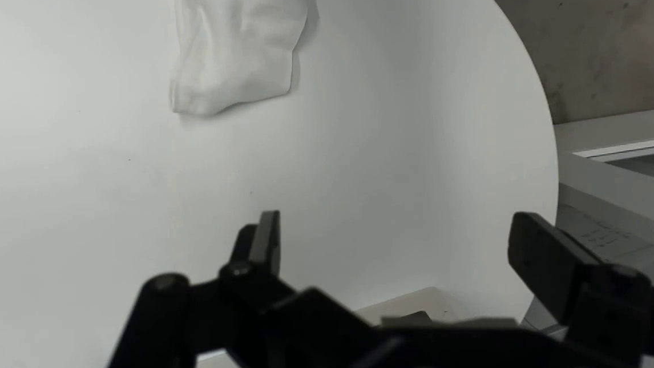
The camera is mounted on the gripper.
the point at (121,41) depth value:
49 cm
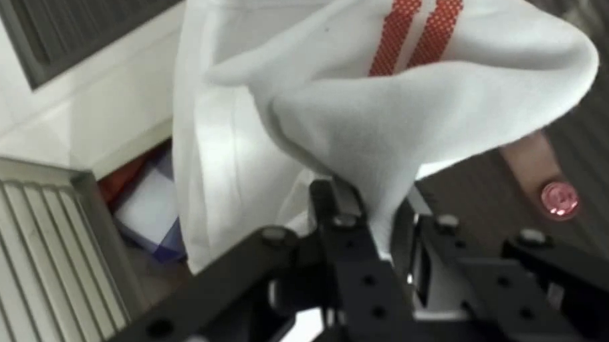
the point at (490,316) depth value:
10 cm
